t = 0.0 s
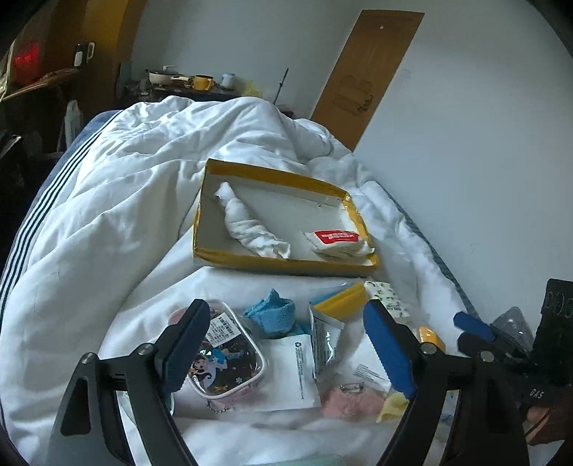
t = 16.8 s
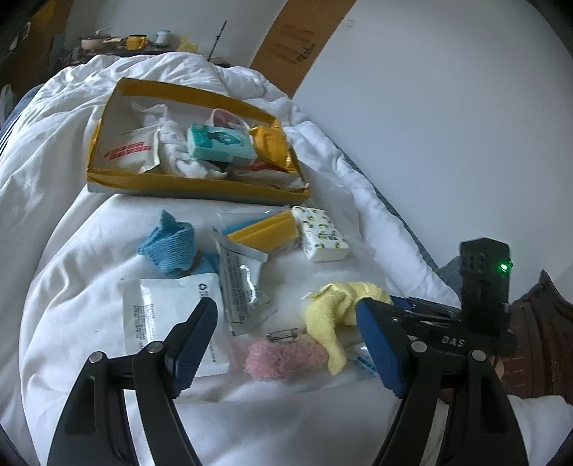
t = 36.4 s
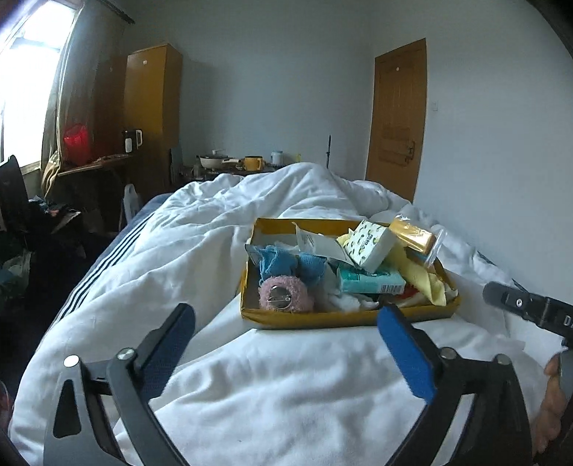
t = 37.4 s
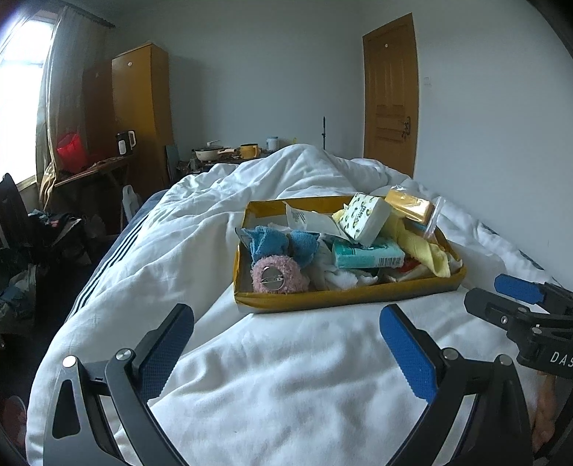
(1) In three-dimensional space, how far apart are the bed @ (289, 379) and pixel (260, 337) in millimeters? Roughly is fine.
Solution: 51 mm
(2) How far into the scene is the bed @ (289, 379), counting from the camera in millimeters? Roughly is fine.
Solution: 143 mm
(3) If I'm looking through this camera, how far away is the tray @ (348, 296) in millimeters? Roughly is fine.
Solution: 214 mm
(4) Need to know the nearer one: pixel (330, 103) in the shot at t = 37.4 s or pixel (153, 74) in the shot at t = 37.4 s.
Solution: pixel (153, 74) in the shot at t = 37.4 s
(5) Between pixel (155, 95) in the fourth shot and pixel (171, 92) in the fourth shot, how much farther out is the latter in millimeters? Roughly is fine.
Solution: 361 mm
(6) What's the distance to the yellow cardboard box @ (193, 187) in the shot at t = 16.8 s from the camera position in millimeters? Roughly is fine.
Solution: 217 mm
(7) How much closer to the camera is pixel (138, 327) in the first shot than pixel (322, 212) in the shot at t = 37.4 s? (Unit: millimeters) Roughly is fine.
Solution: 184 mm
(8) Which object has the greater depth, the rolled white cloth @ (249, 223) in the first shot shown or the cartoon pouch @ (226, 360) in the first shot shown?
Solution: the rolled white cloth
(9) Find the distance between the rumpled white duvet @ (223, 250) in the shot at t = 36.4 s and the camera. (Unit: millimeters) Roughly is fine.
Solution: 368 mm
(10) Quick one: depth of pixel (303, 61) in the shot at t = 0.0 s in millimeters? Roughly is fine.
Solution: 2051 mm
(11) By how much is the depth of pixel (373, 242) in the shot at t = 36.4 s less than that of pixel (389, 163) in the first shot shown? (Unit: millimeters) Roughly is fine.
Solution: 1418 mm
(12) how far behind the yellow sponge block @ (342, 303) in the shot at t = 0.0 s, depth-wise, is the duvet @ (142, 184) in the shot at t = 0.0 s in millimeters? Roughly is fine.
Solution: 48 mm
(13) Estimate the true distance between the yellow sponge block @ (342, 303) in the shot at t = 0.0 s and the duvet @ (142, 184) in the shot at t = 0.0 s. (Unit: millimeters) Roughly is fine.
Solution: 353 mm
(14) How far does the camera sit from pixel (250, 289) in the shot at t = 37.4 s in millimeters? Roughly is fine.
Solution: 231 mm
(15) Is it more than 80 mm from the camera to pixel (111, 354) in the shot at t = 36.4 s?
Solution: yes
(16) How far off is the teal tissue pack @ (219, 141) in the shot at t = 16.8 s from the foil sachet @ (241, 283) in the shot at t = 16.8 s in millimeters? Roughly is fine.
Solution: 150 mm
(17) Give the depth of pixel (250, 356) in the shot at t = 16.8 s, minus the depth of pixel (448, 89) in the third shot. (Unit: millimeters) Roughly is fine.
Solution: -1048 mm
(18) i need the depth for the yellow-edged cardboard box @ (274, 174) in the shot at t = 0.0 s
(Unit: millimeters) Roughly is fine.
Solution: 404 mm
